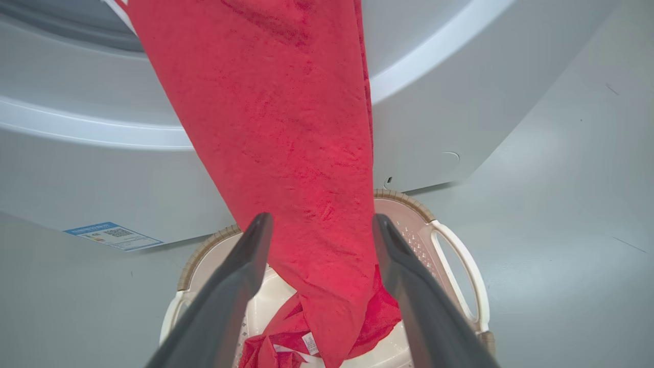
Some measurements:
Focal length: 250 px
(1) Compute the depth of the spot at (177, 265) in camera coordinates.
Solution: 34.0 cm or so.
